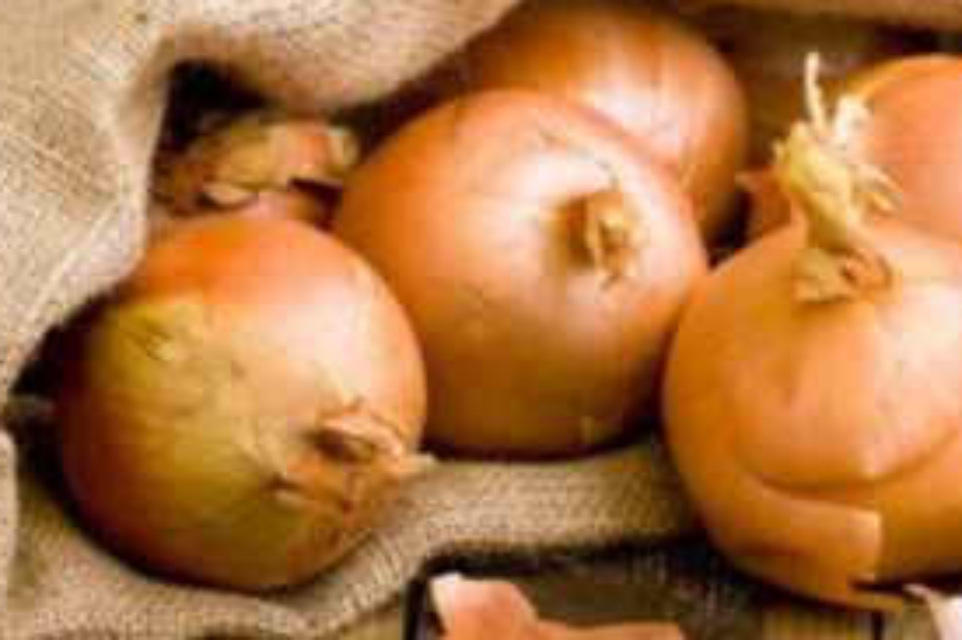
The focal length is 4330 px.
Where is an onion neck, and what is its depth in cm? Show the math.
Location: (834, 215)
Edge pixels: (809, 127), (855, 295)
Apparent span = √((855 - 809)² + (295 - 127)²) = 174 px
True span ≈ 3.5 cm
Distance = focal length · true span / apparent span = 4330 · 3.5 / 174 = 87.1 cm
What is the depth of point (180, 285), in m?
0.892
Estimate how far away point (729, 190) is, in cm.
100.3
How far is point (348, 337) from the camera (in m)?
0.889
